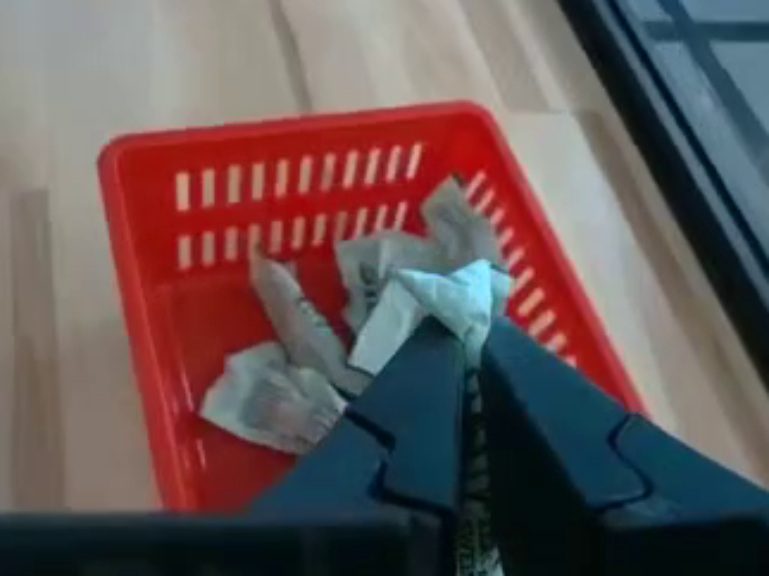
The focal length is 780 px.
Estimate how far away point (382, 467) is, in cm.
6.5
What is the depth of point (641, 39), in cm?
34.0
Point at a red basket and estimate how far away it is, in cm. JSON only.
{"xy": [296, 184], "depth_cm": 22.8}
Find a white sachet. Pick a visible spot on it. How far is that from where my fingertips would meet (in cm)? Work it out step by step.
Where the fingertips would meet: pixel (484, 360), depth ~ 10.9 cm
White sachet: pixel (267, 401), depth ~ 21.7 cm
Forward = object depth - fingertip depth = 21.7 - 10.9 = 10.8 cm
Right of the fingertips ~ -5.0 cm
Down from the fingertips ~ 3.0 cm
Distance = sqrt(forward**2 + right**2 + down**2) = sqrt(10.8**2 + (-5.0)**2 + 3.0**2) = 12.3 cm
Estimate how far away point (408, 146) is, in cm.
23.3
